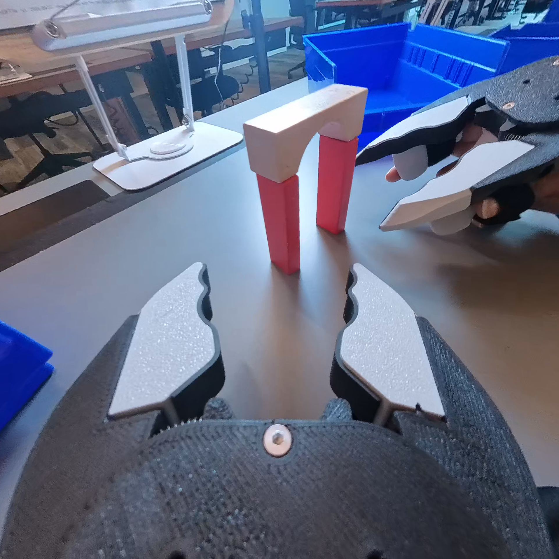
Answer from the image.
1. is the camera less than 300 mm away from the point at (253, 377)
Yes.
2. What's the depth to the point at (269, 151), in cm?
13.7 cm, roughly.
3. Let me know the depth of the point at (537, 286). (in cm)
About 19.1 cm.
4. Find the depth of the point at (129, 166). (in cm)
Somewhere near 38.1 cm.
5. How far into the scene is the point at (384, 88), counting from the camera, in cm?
Roughly 52.7 cm from the viewpoint.
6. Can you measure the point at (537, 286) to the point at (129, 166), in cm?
Around 52.7 cm, point to point.
